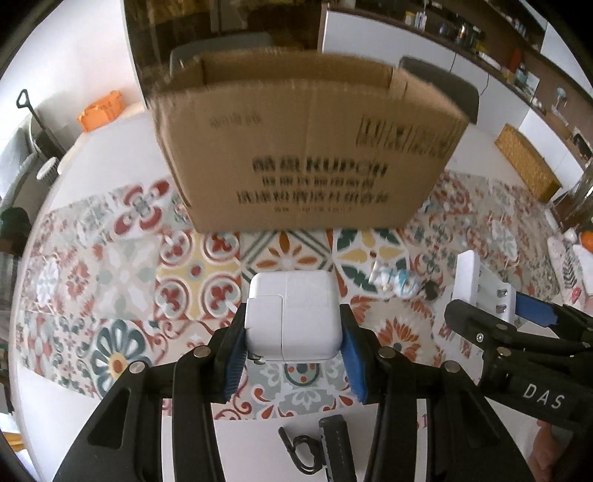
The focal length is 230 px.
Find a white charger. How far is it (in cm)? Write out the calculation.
Position in the image: (293, 323)
Edge pixels: (245, 318), (339, 315)
Size in the image = √((339 - 245)² + (318 - 315)²) = 94 px
Actual size ≈ 4.1 cm
Distance from the camera = focal length · actual size / size in the image = 230 · 4.1 / 94 = 10.0 cm
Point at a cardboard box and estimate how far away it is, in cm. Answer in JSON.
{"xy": [270, 139], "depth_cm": 13.3}
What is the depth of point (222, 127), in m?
0.120
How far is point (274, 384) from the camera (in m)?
0.166
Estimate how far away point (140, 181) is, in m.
0.267
